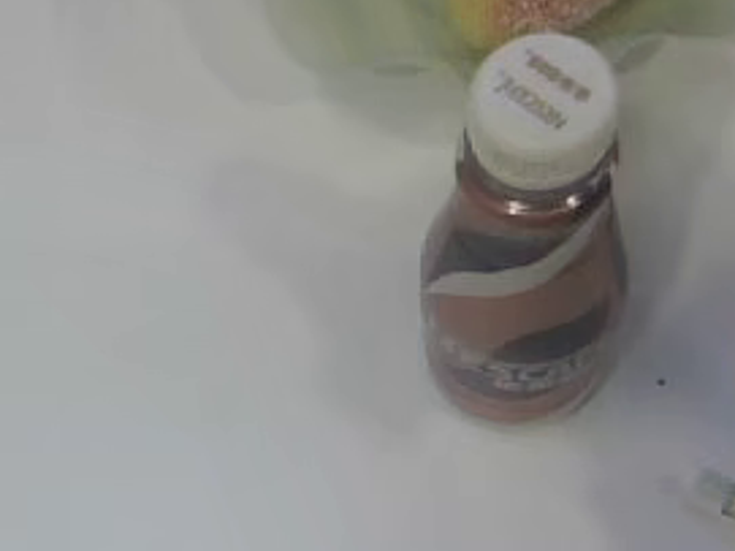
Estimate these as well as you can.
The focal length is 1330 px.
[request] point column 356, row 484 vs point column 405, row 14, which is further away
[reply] Point column 405, row 14
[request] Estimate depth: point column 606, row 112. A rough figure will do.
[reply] Approx. 30 cm
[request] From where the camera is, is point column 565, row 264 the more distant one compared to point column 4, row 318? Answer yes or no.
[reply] No
